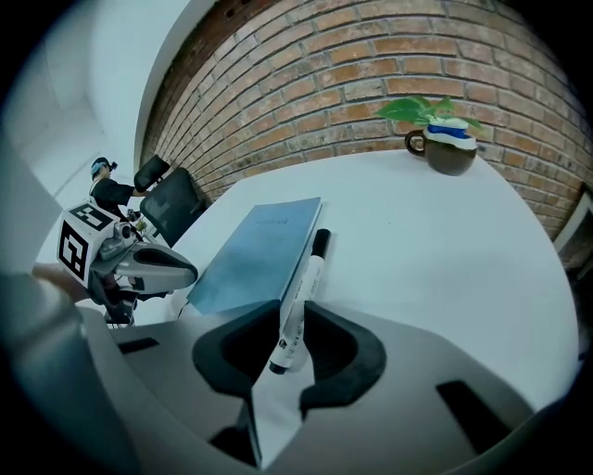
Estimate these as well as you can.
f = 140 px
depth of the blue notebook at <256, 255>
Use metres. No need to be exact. about 0.18 m
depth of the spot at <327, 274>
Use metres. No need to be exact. about 0.14 m
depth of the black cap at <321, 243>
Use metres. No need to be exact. about 0.15 m
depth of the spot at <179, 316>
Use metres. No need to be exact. about 0.16 m
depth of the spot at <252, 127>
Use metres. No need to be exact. about 0.48 m
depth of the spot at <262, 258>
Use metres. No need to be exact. about 0.18 m
